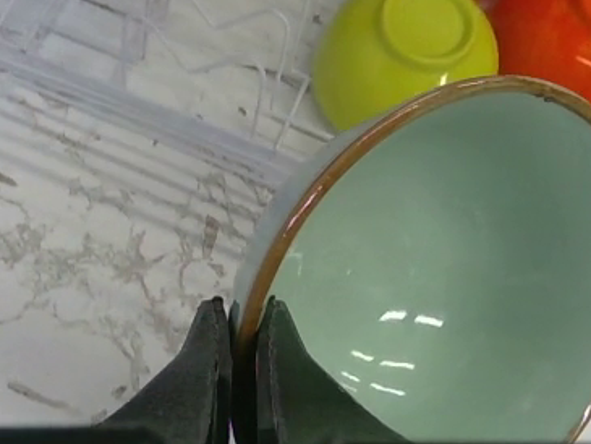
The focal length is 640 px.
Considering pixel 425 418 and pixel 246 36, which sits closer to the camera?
pixel 425 418

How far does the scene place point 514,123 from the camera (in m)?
0.156

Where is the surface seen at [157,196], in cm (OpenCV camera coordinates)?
(-8.6, -1.6, 39.4)

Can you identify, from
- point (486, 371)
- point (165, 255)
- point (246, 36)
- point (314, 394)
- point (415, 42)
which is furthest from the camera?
point (246, 36)

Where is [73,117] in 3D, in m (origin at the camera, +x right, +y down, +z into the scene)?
(-0.144, -0.068, 0.404)

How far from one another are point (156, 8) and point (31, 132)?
11.9 centimetres

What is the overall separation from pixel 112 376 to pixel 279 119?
19.1 centimetres

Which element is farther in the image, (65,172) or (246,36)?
(246,36)

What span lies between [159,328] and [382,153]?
0.247m

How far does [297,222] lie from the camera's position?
117 mm

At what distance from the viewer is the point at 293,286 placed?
0.167m

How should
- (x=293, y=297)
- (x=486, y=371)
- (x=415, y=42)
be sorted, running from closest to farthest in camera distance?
1. (x=293, y=297)
2. (x=486, y=371)
3. (x=415, y=42)

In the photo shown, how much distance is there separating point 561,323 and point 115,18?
1.159 feet

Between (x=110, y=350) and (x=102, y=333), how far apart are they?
0.012 metres

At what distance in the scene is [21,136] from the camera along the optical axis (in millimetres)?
397

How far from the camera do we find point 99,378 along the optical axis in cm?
36.2

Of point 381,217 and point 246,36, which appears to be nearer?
point 381,217

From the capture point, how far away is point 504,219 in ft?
0.595

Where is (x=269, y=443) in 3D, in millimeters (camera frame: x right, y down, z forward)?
(-3, 25, 71)

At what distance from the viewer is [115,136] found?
0.402 meters

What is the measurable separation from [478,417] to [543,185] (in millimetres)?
69

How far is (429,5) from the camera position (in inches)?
13.74

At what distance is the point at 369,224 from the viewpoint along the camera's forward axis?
0.574 ft
